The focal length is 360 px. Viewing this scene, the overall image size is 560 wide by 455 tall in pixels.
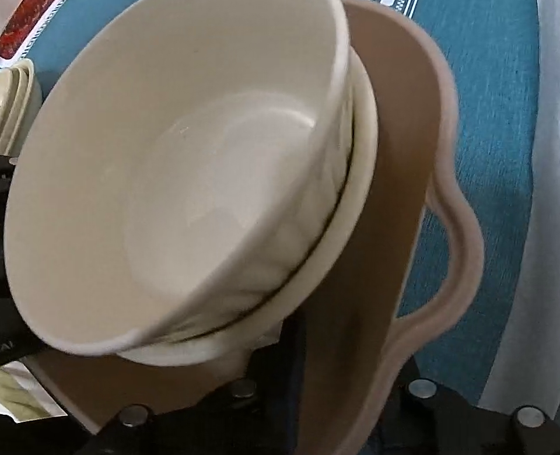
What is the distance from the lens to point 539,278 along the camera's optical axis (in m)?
0.096

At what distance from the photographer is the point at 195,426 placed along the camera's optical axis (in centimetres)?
6.9

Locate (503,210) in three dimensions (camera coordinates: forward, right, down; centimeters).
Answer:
(11.7, 8.3, -0.6)

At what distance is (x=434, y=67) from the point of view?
90 millimetres

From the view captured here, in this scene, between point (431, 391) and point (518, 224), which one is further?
point (518, 224)

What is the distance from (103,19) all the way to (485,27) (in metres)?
0.311

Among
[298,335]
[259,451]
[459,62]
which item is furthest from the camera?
[459,62]

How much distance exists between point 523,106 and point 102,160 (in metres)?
0.182

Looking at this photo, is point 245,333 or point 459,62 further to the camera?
point 459,62

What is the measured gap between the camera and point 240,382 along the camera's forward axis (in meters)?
0.083

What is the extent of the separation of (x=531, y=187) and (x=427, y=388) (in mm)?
92

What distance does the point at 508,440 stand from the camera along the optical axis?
57 mm

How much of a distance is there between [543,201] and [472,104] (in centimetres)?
5.5

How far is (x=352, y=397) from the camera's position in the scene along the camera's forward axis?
0.081 m

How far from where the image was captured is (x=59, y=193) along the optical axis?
0.406ft

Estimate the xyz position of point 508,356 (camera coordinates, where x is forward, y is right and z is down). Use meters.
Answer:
(0.099, 0.076, 0.044)

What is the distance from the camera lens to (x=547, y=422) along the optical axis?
0.182ft

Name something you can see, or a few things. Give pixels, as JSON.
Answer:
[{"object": "tray", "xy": [409, 157]}]
